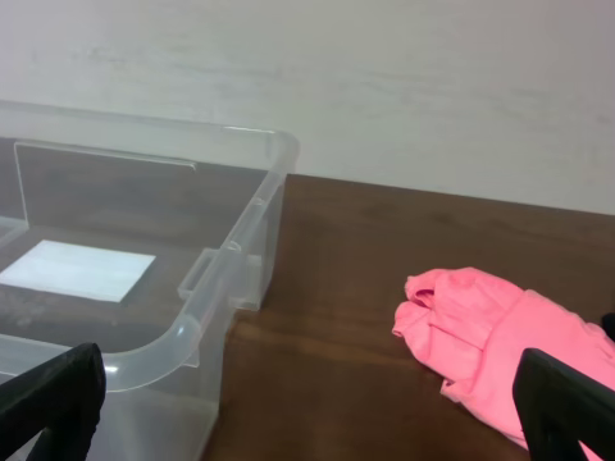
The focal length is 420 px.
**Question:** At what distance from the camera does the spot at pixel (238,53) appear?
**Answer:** approx. 56.0 centimetres

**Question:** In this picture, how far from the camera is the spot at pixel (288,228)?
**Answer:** approx. 49.2 centimetres

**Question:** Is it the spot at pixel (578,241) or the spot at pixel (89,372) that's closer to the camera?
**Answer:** the spot at pixel (89,372)

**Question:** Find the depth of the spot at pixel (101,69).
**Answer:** approx. 60.1 centimetres

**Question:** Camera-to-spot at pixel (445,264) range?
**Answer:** approx. 44.5 centimetres

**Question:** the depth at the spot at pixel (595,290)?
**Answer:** approx. 42.1 centimetres

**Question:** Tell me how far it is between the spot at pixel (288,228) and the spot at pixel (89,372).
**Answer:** approx. 40.4 centimetres

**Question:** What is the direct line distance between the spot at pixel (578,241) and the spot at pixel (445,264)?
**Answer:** approx. 19.7 centimetres

